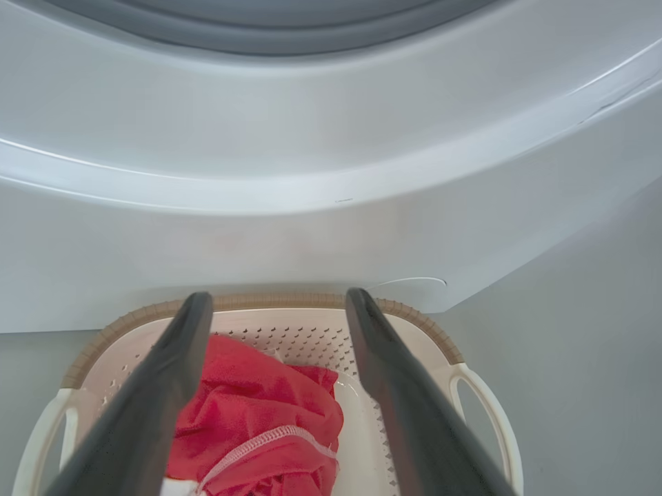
1. How far from the camera would you say the point at (349, 118) is, in cm? Digits only.
18.8
2. Which one is farther, camera-wise: the point at (225, 110) or the point at (283, 167)?
point at (283, 167)
3. between the point at (407, 88) and the point at (371, 184) which is further from camera
point at (371, 184)
4. Find the difference in distance from the camera, the point at (558, 156) versus the point at (136, 89). In cm, please. Digits only.
5.1
